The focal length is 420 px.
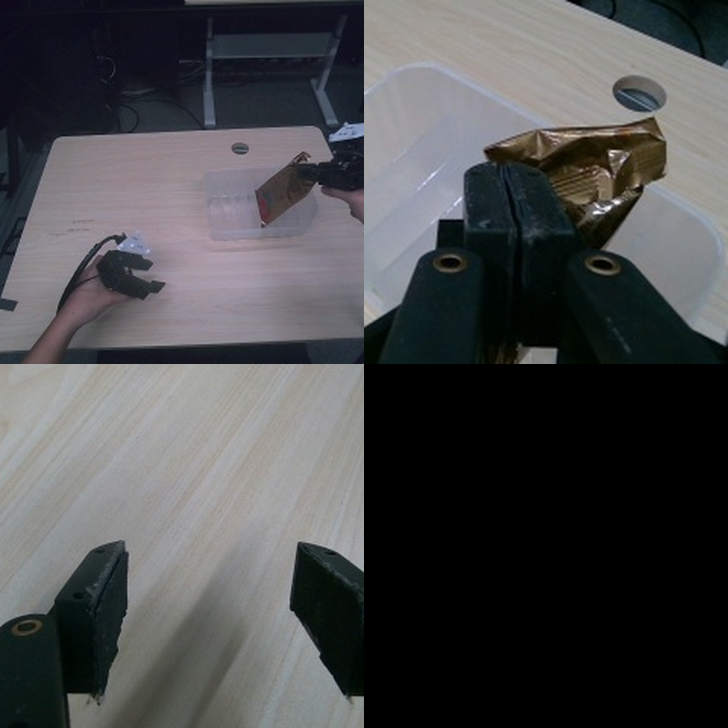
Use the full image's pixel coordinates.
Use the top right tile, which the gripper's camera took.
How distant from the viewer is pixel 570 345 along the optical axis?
2.89 inches

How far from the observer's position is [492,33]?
1.477ft

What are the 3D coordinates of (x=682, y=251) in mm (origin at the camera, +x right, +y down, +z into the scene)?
(76, 39, 262)

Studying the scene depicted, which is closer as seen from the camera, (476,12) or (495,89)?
(495,89)

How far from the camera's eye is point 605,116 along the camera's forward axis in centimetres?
39.9

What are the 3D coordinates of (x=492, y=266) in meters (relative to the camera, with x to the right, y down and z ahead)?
(-0.010, 0.016, 0.078)

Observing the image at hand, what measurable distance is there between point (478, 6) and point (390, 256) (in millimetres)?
318

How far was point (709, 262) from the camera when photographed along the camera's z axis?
243 millimetres

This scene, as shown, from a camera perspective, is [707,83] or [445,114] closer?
[445,114]

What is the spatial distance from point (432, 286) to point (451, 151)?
0.984ft

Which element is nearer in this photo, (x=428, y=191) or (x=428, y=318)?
(x=428, y=318)

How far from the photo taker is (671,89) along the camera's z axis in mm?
427

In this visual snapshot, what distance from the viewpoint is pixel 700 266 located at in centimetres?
25.1

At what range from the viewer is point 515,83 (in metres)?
0.41

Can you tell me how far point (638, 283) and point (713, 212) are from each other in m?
0.31

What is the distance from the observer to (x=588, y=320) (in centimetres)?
6.4

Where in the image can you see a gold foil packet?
(592, 168)

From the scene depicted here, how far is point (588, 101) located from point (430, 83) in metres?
0.16
